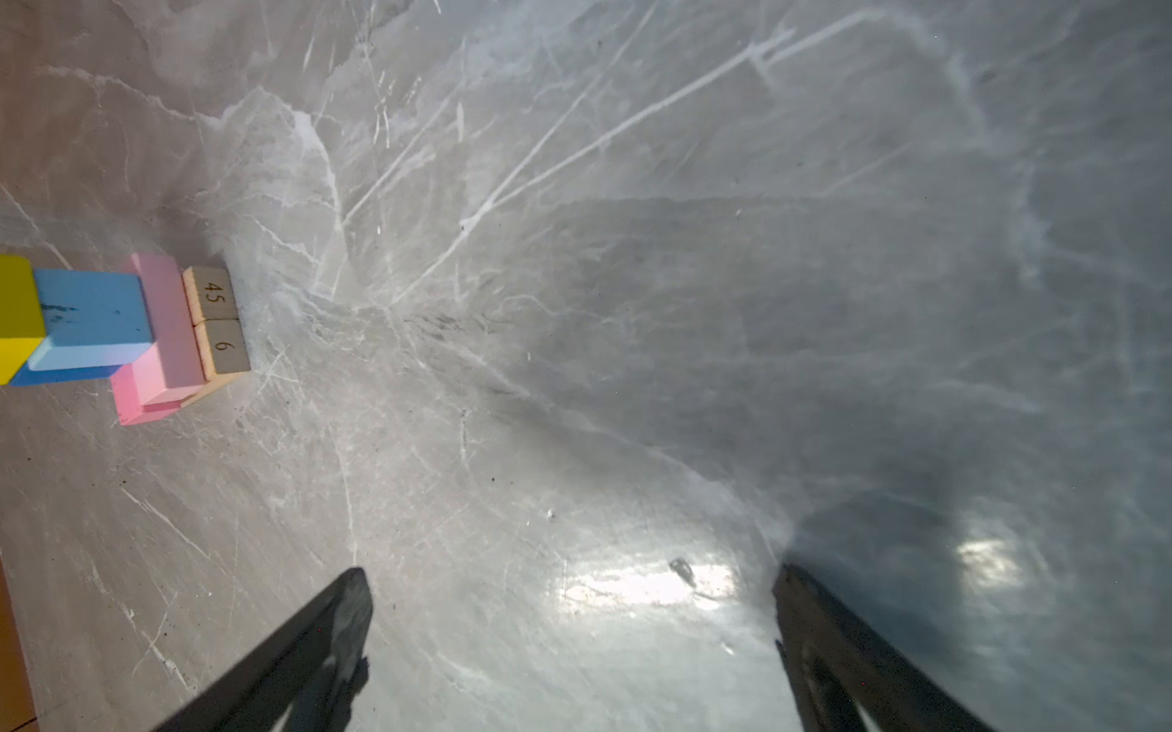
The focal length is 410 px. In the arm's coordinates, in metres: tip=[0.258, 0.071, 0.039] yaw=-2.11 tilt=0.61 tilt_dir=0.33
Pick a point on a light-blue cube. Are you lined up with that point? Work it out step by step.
Light-blue cube: pixel (89, 313)
Where the gripper would land if lowered vertically: (614, 532)
Error right in the image ≈ -0.204 m
Error up in the image ≈ 0.060 m
Image right, in the arm's axes = (cos(yaw), sin(yaw)) = (cos(-2.11), sin(-2.11)) = (-0.513, -0.858)
Image up, in the arm's axes = (-sin(yaw), cos(yaw)) = (0.858, -0.513)
Move = error right × image right + error up × image up = -0.204 × (-0.513, -0.858) + 0.060 × (0.858, -0.513) = (0.156, 0.144) m
Target = tip + move = (0.258, 0.071) + (0.156, 0.144) = (0.414, 0.215) m
Distance to move = √(0.156² + 0.144²) = 0.212 m
Lined up (within 0.02 m)? 0.212 ≥ 0.02, so no
